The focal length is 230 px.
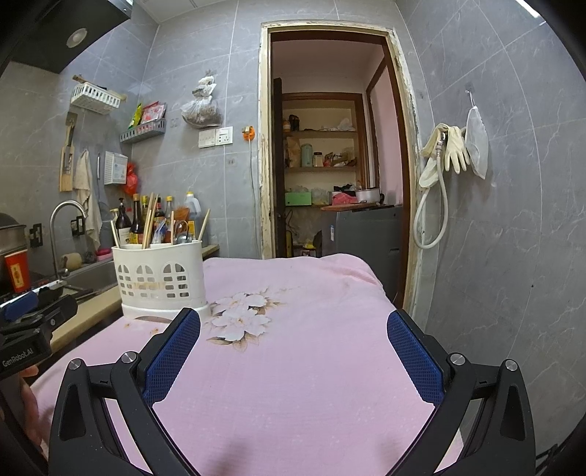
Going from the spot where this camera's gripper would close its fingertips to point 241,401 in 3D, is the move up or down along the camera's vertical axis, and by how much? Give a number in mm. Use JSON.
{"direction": "down", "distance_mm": 115}

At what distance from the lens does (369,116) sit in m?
1.894

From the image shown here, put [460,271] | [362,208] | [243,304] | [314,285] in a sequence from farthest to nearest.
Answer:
[362,208], [460,271], [314,285], [243,304]

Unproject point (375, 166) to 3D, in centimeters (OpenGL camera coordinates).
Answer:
(80.3, 73.8, -193.8)

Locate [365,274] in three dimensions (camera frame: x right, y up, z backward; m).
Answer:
(0.171, -0.068, -0.494)

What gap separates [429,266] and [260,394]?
105.7 cm

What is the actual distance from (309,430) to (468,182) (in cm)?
95.2

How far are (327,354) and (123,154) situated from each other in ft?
4.274

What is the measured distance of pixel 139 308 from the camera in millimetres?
316

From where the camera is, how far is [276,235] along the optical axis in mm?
1135

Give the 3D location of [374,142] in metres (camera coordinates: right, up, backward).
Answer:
(0.801, 0.969, -1.883)

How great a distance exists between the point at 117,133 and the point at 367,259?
5.404ft

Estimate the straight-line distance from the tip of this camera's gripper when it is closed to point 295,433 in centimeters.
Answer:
12.1

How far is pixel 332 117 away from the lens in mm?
2129

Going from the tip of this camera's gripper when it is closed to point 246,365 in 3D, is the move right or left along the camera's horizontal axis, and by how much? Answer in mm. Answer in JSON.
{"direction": "left", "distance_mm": 53}

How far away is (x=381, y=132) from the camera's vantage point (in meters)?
1.698

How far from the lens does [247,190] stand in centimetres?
97.3

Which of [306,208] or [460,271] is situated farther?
[306,208]

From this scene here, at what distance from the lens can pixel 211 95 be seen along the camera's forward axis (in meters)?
0.832

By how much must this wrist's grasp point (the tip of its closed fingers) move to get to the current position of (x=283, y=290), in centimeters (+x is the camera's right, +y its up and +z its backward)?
(-1.7, -6.0, -33.5)

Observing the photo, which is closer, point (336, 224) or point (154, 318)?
point (154, 318)

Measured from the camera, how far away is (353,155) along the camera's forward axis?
2.165 m

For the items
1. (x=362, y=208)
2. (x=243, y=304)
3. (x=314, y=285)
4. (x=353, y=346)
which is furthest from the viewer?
(x=362, y=208)

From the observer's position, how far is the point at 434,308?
947 mm

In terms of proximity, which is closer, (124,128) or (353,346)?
(353,346)

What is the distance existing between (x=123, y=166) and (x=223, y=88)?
2.058 ft
